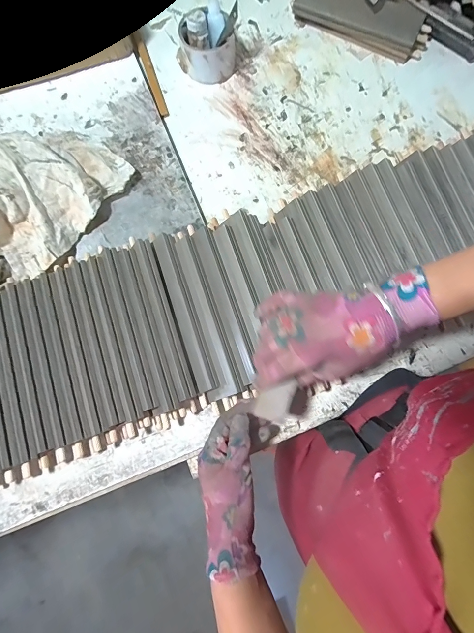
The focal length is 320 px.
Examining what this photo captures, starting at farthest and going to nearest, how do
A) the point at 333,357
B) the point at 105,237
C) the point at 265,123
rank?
the point at 265,123 > the point at 105,237 > the point at 333,357

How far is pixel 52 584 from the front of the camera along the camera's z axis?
130.8 cm

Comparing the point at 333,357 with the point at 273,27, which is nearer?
the point at 333,357

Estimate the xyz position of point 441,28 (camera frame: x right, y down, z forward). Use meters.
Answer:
(0.335, -0.470, 0.506)

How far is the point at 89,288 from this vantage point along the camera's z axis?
0.388 meters

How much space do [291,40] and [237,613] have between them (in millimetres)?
781

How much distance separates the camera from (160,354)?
0.370 m

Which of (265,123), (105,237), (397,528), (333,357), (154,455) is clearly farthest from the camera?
(265,123)

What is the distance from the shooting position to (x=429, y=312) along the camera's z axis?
25.9cm

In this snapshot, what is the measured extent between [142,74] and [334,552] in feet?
2.183

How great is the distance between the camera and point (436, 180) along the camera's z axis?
1.342 feet

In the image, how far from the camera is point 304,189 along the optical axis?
0.479m

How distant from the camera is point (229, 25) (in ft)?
1.563

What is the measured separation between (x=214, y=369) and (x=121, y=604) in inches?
58.36

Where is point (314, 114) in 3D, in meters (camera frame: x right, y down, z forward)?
(0.126, -0.326, 0.507)

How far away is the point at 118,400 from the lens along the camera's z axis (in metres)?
0.361

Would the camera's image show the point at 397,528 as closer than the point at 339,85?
Yes

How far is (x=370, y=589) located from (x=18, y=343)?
40.7 centimetres

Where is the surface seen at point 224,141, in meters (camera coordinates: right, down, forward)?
(-0.019, -0.279, 0.503)

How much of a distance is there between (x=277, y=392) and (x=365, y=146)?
415 millimetres

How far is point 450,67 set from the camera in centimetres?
51.8

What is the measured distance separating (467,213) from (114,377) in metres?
0.479

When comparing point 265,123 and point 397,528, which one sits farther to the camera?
point 265,123
